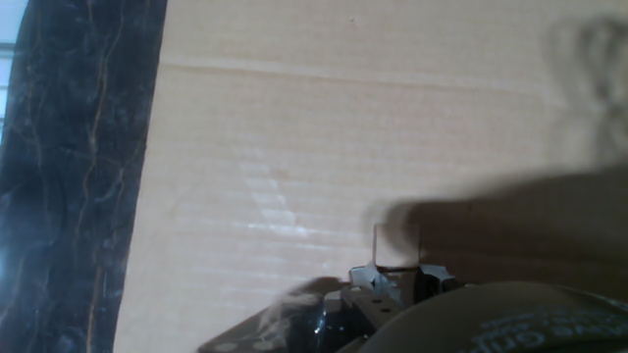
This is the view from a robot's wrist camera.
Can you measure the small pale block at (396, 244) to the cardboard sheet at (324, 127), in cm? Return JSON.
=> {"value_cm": 7.1}
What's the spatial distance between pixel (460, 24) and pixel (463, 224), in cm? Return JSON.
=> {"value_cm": 10.8}
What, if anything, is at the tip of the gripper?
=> A small, pale, square block-like piece is at the tip of the gripper.
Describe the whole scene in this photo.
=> A plain tan sheet of cardboard fills most of the view, with a dark, veined, marble-like surface along the left side. Part of a gripper reaches in from the bottom, with a small pale square piece at its tip. Shadows fall across the right side of the cardboard.
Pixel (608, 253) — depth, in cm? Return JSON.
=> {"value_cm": 22.0}
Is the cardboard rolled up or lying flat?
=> The cardboard is lying flat.
